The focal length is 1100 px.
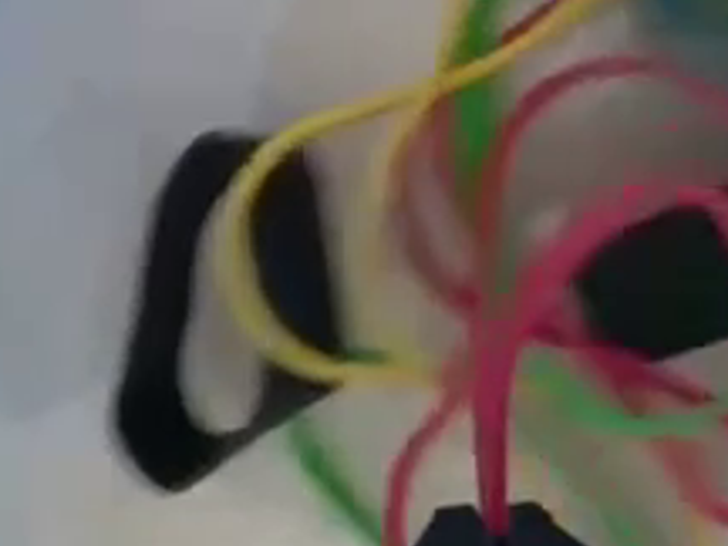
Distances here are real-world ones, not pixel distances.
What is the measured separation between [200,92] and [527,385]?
6.7 centimetres

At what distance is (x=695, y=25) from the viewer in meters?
0.147

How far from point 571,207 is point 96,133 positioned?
0.077 m

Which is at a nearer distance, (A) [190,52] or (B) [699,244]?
(B) [699,244]

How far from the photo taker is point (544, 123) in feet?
0.512

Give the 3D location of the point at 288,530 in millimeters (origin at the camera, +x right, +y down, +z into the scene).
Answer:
(-13, 45, 186)

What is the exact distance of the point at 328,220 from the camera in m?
0.169

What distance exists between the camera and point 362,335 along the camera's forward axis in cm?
17.2

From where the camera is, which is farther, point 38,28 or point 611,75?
point 38,28

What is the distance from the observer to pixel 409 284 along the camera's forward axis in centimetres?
16.8

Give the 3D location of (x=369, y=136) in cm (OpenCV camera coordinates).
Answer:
(0.1, -2.0, 16.4)

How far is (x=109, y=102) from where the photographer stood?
0.579 ft

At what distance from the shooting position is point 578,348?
159mm

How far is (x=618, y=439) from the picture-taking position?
166 millimetres

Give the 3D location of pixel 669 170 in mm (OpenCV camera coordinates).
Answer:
(42, -14, 152)

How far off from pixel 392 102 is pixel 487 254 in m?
0.026

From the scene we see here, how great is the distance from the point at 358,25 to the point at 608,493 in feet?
0.264

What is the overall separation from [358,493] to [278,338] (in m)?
0.033

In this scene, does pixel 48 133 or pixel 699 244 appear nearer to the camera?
pixel 699 244

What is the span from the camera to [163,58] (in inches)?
6.76
